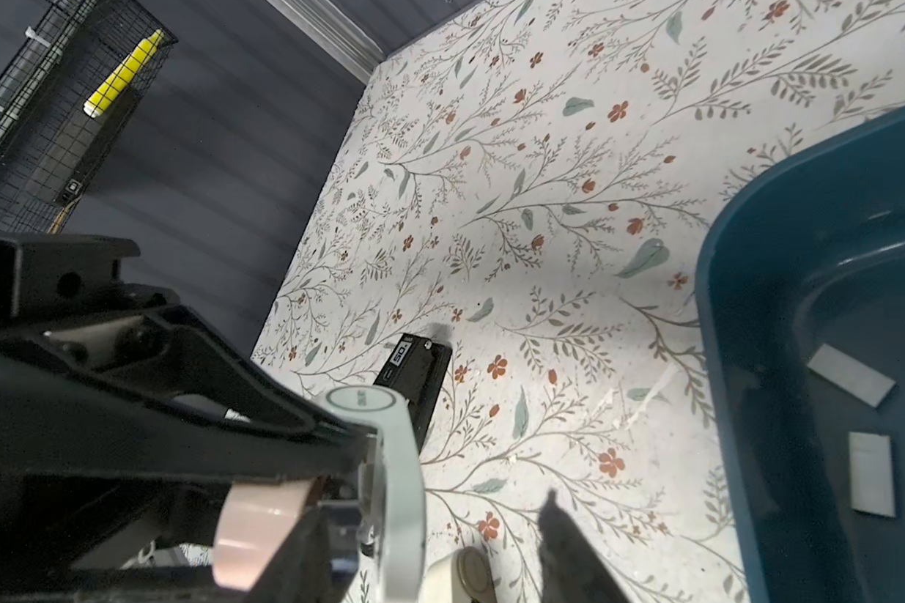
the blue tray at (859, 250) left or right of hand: right
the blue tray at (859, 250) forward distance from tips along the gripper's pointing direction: 0.13 m
